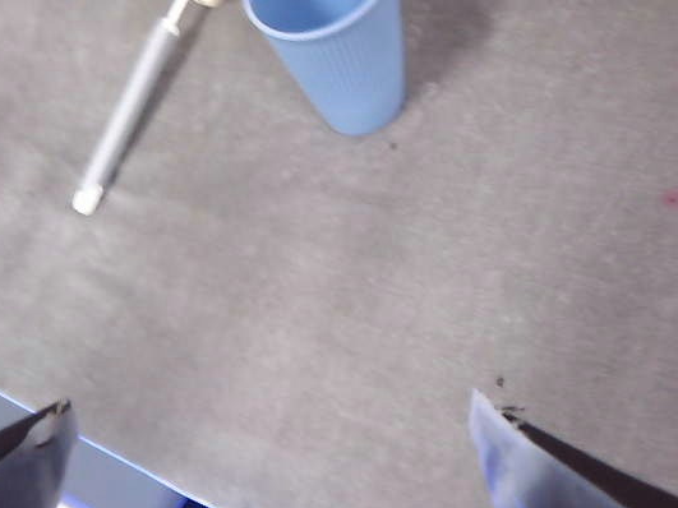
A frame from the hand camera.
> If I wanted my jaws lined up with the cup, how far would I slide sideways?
3.2 cm right
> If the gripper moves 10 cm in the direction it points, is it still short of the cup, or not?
Yep
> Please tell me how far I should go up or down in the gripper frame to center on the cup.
8.8 cm up
